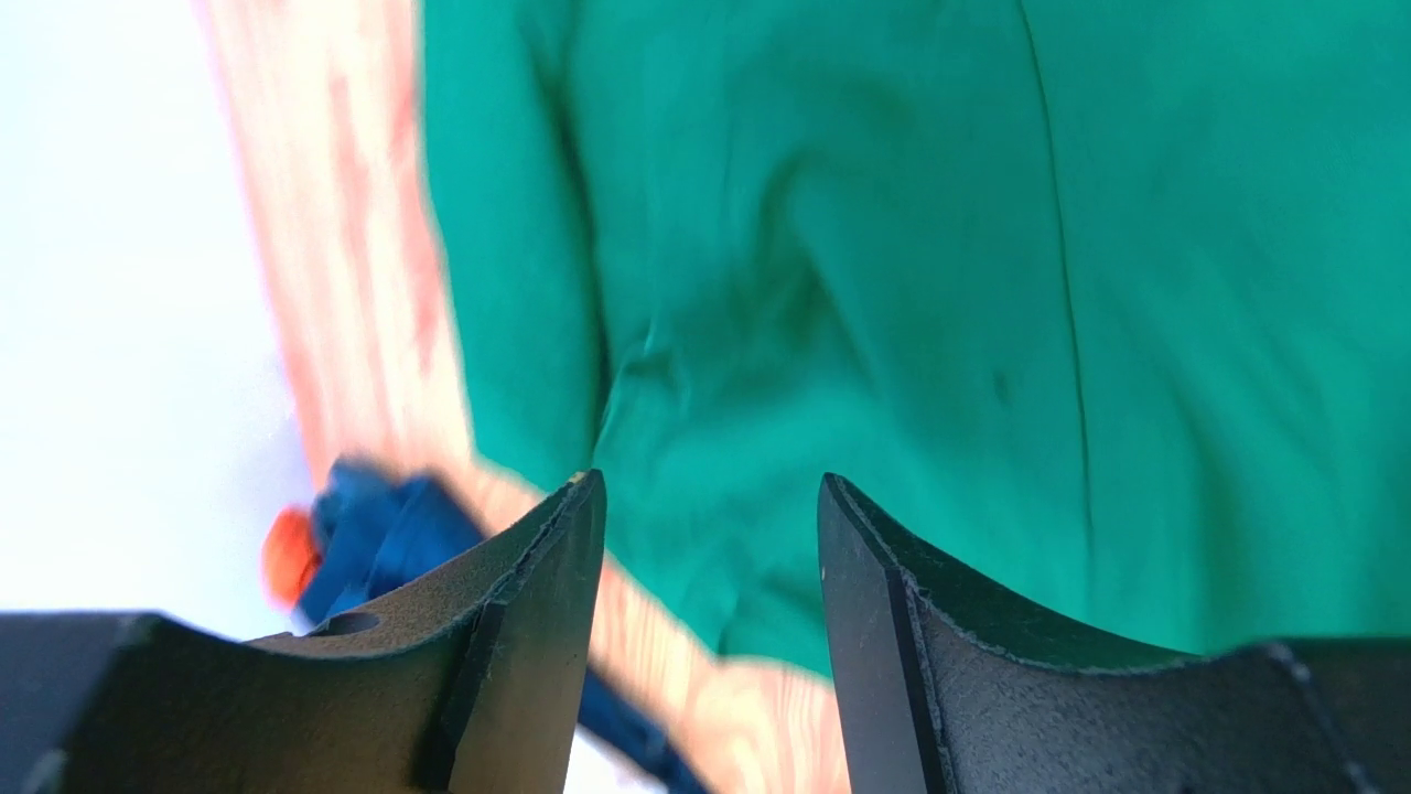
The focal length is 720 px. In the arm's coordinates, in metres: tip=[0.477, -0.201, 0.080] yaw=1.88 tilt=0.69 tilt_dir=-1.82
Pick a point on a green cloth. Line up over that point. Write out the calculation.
Green cloth: pixel (962, 251)
Where the gripper would land: (850, 377)
Error right in the picture ≈ 0.023 m
Error up in the picture ≈ 0.040 m
Picture right, in the arm's axes = (cos(yaw), sin(yaw)) = (cos(1.88), sin(1.88)) = (-0.304, 0.953)
Picture up, in the arm's axes = (-sin(yaw), cos(yaw)) = (-0.953, -0.304)
Move = error right · picture right + error up · picture up = 0.023 · (-0.304, 0.953) + 0.040 · (-0.953, -0.304) = (-0.045, 0.010) m
Target = tip + move = (0.477, -0.201) + (-0.045, 0.010) = (0.432, -0.191) m
Distance to move = √((-0.045)² + 0.010²) = 0.046 m
Lined up already (within 0.02 m)? 0.046 ≥ 0.02, so no
